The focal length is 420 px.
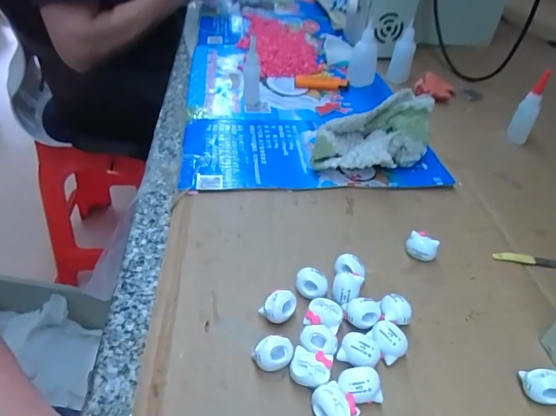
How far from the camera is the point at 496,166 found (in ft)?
1.59

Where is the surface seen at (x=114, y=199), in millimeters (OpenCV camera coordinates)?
(-575, -30, 1464)

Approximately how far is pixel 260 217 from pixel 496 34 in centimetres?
69.5

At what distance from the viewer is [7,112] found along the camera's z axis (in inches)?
87.92

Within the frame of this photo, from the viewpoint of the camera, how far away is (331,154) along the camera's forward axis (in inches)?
17.64

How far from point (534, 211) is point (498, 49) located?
1.682ft

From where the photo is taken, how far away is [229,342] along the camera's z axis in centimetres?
29.4

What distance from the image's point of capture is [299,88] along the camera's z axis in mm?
603

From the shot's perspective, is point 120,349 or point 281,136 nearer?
point 120,349

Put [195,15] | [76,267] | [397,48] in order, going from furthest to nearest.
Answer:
[76,267]
[195,15]
[397,48]

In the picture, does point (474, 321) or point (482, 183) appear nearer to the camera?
point (474, 321)

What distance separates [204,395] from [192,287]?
87mm

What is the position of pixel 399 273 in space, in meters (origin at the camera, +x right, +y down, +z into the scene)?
(0.103, 0.055, 0.355)

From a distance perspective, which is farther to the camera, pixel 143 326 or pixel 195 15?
pixel 195 15

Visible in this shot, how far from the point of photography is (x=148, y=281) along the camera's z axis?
1.116ft

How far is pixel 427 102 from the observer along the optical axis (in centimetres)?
45.1

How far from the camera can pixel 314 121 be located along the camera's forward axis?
534 millimetres

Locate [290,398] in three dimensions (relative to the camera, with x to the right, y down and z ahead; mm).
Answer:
(8, 123, 268)

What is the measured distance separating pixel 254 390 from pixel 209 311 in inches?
2.70

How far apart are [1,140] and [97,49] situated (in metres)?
1.60

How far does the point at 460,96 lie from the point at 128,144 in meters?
0.66

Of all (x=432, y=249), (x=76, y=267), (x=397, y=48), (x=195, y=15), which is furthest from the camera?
(x=76, y=267)

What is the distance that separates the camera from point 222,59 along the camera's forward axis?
0.67 metres
